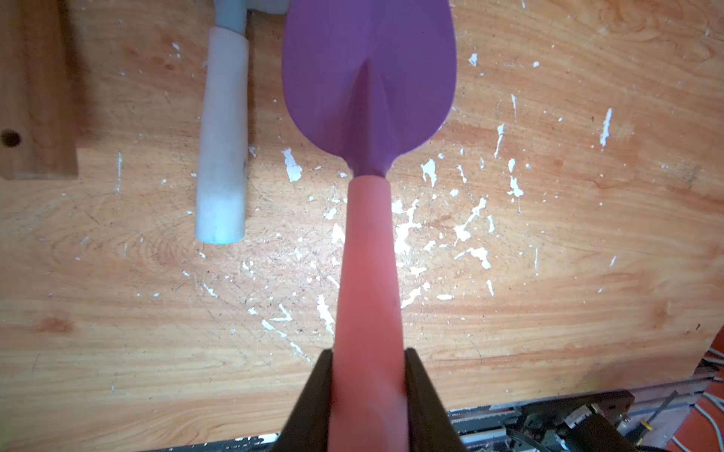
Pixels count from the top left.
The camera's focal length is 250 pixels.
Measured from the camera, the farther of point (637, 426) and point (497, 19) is point (637, 426).
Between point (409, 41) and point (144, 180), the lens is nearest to point (409, 41).
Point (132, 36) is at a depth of 5 in.
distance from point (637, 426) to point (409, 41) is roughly 26 in
